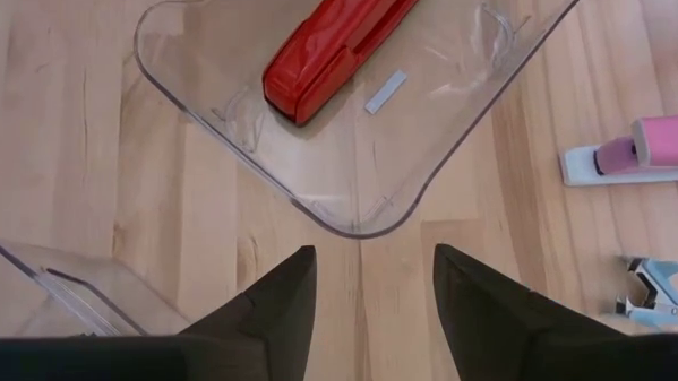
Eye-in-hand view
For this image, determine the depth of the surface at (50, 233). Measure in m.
The surface at (50, 233) sits about 0.273 metres away.
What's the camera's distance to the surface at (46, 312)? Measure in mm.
I'd say 262 millimetres.
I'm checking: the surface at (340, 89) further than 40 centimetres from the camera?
no
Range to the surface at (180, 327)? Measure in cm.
It's about 26.2 centimetres away.
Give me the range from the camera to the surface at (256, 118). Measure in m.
Somewhere near 0.293 metres.
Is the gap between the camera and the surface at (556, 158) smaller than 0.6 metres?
yes
